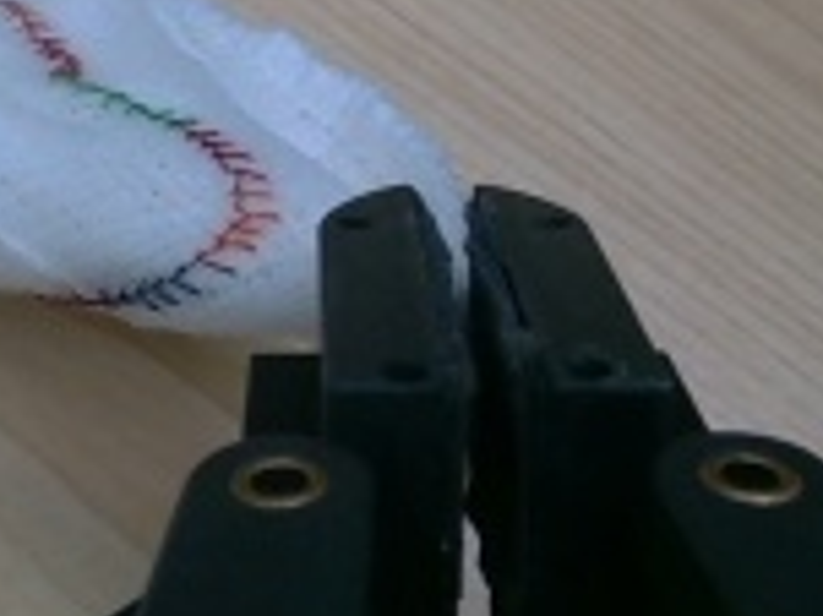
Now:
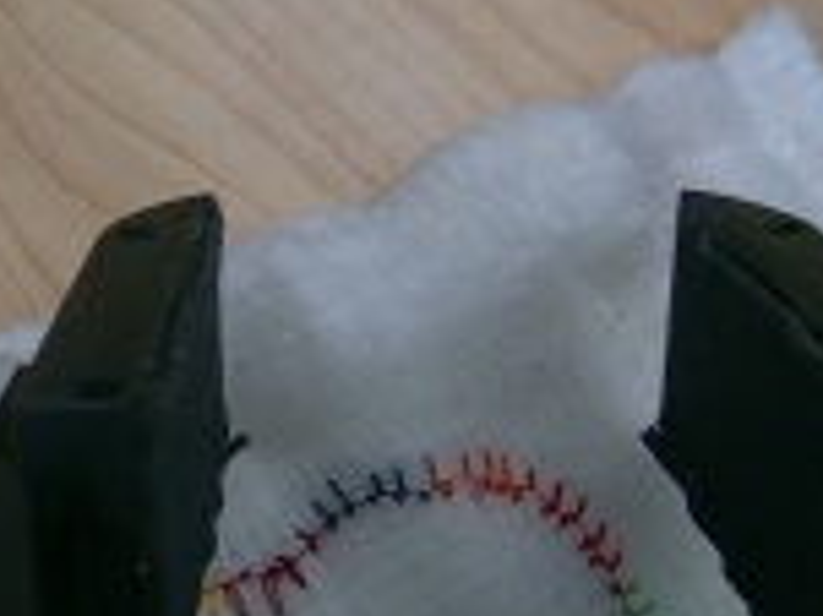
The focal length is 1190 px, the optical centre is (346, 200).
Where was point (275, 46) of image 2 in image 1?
out of view
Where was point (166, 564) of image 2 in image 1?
on the gripper
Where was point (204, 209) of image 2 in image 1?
on the gripper
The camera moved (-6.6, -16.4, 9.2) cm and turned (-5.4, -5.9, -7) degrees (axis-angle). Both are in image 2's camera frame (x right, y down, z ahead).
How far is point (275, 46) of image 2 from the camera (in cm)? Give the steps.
Same point in image 1: out of view, so can't triangulate
Depth by eye ~ 14.0 cm
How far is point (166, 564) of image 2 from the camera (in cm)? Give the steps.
Same point in image 1: it moves with the camera, so can't triangulate
Depth by eye ~ 7.0 cm
